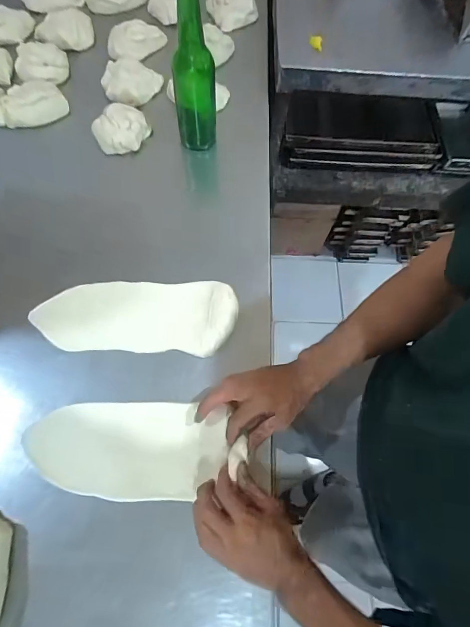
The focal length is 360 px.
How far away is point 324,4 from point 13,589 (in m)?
1.29

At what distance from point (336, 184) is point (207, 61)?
0.53 meters

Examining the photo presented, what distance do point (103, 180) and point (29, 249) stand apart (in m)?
0.19

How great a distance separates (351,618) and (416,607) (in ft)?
0.50

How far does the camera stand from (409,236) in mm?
1451

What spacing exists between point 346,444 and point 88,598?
1.311 feet

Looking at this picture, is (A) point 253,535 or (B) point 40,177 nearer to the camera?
(A) point 253,535

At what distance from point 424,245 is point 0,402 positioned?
1414 millimetres

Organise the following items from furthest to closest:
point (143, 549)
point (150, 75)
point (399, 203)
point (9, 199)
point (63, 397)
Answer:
point (399, 203) > point (150, 75) > point (9, 199) > point (63, 397) > point (143, 549)

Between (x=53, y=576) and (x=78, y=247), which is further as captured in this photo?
(x=78, y=247)

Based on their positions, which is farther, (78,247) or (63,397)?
(78,247)

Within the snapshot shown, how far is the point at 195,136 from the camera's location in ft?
2.27

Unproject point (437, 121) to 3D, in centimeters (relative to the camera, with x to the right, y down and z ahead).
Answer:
(49.0, -46.5, 87.3)

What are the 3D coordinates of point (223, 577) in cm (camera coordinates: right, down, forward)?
(-1.5, 33.9, 46.4)

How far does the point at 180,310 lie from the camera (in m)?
0.59

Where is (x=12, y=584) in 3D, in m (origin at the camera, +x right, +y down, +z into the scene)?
(-0.263, 0.319, 0.425)

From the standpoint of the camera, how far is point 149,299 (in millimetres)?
594

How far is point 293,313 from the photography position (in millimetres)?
1460

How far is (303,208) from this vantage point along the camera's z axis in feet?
4.21

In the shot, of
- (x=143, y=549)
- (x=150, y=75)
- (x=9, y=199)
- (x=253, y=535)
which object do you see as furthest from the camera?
(x=150, y=75)

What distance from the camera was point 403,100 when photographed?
80.8cm

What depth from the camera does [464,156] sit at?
0.96 meters

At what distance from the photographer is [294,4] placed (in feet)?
2.89
